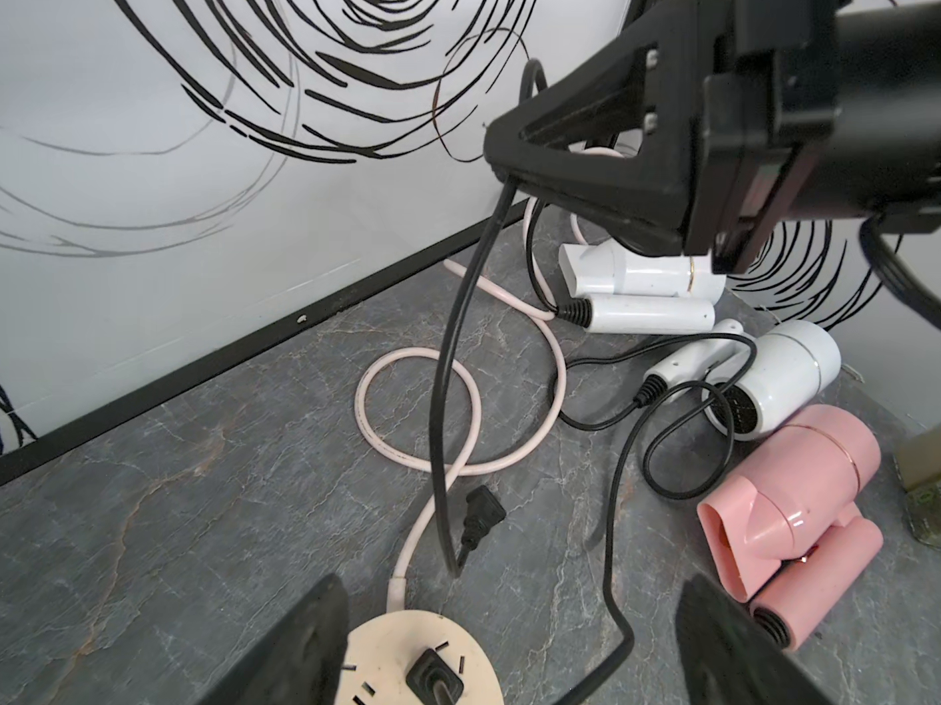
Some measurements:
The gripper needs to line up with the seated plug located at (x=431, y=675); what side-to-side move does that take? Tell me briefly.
Something like 4.4 centimetres to the left.

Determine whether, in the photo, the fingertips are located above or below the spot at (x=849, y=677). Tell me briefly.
The fingertips appear above the spot at (x=849, y=677) in the photo.

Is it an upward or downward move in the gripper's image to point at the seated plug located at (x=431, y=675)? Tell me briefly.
Should be down.

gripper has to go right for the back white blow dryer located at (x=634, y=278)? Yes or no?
yes

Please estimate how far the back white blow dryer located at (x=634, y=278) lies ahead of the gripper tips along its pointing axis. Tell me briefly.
34.2 centimetres ahead.

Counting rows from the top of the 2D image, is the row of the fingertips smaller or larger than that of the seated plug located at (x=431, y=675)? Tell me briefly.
The row number is smaller for the fingertips.

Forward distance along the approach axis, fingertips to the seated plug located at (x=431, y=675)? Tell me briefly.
Estimated 7.0 centimetres.

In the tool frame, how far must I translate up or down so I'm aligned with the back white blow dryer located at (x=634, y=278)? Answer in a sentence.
It's 5.9 centimetres down in the gripper's frame.

